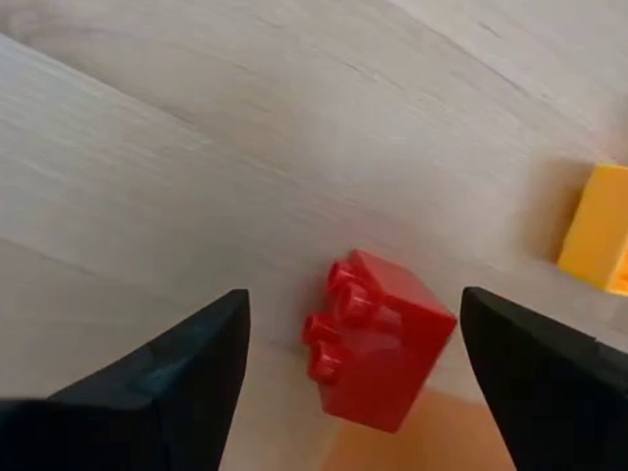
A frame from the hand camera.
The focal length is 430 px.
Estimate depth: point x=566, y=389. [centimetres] around 6.8 centimetres
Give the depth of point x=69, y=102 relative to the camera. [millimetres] around 103 millimetres
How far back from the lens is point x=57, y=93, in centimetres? around 10.2 centimetres
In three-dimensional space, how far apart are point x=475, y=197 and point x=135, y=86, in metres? around 0.095 metres
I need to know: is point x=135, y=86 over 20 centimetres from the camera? no
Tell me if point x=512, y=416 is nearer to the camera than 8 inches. yes
